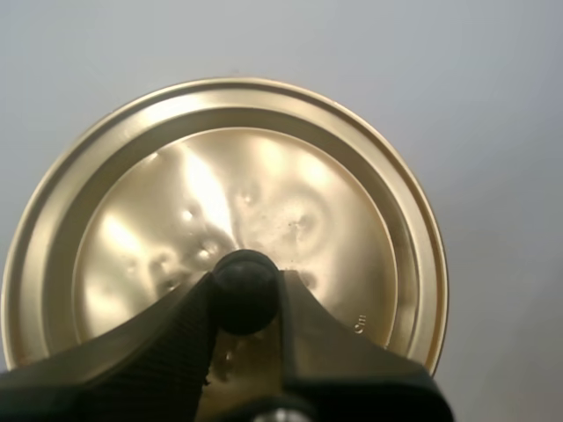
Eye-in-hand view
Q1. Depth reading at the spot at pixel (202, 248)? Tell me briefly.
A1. Estimated at 0.143 m.

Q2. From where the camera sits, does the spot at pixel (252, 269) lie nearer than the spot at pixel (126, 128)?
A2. Yes.

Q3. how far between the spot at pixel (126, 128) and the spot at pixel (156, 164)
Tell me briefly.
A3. Around 0.019 m.

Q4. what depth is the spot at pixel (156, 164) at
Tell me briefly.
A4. About 0.149 m.

